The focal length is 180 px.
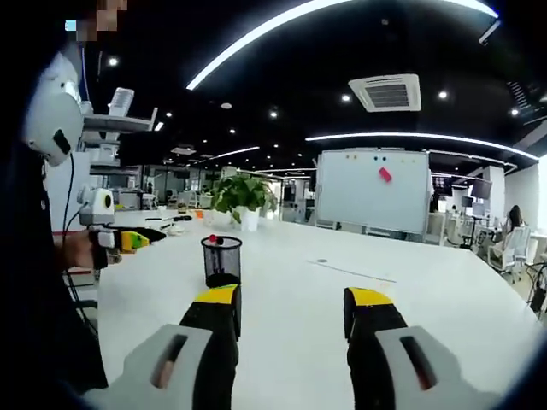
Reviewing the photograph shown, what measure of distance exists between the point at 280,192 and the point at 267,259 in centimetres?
485.9

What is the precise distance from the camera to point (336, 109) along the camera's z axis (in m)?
2.972

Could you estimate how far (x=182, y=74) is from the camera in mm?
1880

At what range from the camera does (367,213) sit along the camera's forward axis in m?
1.293

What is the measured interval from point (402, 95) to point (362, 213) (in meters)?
1.962

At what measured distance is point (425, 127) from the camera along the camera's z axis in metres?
2.701

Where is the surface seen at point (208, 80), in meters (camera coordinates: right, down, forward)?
(-1.259, -2.092, 2.174)

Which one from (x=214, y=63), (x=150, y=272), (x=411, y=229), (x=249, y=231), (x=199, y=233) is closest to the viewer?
(x=150, y=272)

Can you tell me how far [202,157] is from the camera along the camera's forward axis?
499.2cm

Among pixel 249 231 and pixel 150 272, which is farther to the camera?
pixel 249 231

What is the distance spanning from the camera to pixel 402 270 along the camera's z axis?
464 millimetres

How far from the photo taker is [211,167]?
5126mm

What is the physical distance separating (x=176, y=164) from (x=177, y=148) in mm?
504

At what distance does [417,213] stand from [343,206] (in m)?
0.608

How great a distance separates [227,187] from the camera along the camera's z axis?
0.887m

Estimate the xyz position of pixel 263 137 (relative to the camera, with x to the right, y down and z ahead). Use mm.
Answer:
(-629, -1993, 4670)

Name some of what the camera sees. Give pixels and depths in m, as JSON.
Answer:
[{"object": "holder", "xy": [221, 261], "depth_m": 0.329}]

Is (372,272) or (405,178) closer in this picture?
(372,272)
